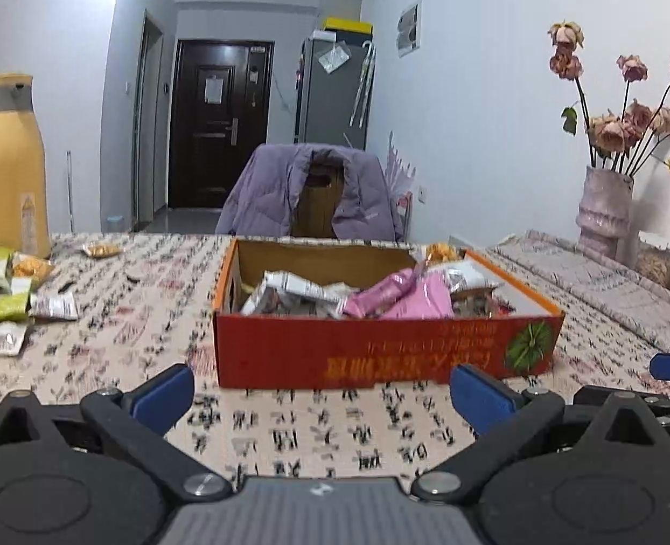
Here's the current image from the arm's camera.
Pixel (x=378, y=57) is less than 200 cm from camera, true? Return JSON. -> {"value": false}
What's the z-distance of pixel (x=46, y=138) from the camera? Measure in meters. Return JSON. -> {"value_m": 2.173}
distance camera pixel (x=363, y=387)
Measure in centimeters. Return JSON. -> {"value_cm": 33.4}
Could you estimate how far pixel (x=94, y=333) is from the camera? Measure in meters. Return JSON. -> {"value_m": 0.359}
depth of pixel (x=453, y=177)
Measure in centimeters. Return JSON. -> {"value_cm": 175.7}
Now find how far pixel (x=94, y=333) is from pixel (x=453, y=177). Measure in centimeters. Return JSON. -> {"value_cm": 168.2}
